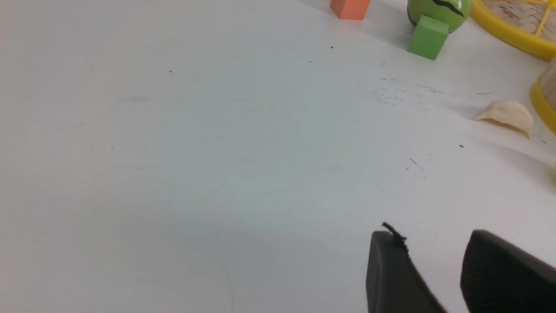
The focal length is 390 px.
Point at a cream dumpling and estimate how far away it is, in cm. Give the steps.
Position in the image: (506, 114)
Edges: (486, 107), (533, 123)
Size in pixels = sqrt((533 - 486)**2 + (123 - 107)**2) = 50 px
Actual size ~ 5.0 cm
Distance = focal length * actual size / size in pixels = 390 * 5.0 / 50 = 39.0 cm
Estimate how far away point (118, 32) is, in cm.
38.3
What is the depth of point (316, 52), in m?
0.434
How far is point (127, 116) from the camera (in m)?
0.302
